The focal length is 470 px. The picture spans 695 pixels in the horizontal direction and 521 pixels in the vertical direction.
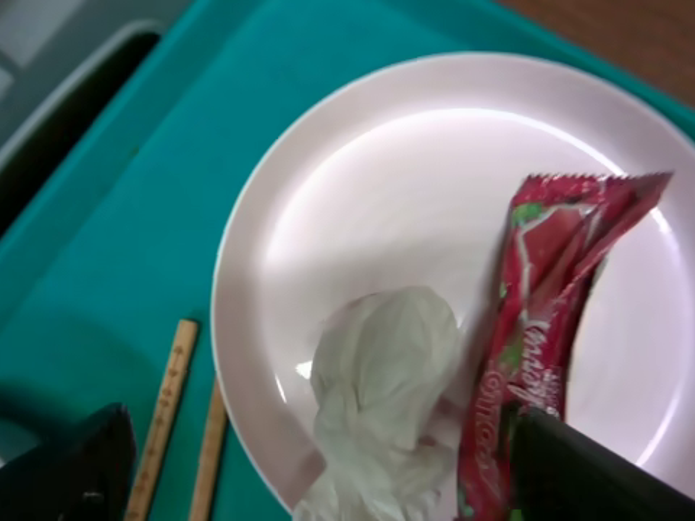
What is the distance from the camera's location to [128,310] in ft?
0.60

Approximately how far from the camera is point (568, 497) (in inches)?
3.01

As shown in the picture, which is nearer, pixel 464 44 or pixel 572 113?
pixel 572 113

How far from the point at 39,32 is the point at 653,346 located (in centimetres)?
23.4

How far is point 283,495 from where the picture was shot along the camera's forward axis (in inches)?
5.83

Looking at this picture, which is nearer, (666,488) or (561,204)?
(666,488)

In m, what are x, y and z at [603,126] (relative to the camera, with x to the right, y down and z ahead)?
(0.091, -0.048, 0.172)

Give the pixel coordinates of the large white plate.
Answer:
[397, 188]

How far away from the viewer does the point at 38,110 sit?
0.528ft

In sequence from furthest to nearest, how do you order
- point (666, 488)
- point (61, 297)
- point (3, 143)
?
point (61, 297)
point (3, 143)
point (666, 488)

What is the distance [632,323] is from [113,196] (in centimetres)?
20.7

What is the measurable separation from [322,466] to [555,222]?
0.12 m

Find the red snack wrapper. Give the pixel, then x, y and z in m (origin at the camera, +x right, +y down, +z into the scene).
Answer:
(542, 319), at (0.059, 0.018, 0.147)

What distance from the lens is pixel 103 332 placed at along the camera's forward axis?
18.2cm

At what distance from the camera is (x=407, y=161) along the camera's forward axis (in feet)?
0.58

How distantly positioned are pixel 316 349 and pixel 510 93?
11.7 centimetres

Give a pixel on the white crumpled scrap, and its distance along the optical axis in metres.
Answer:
[390,368], 0.143 metres

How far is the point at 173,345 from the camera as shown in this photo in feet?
0.57

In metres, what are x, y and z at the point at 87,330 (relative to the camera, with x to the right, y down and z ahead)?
(-0.104, 0.028, 0.182)

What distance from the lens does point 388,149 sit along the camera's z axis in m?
0.18
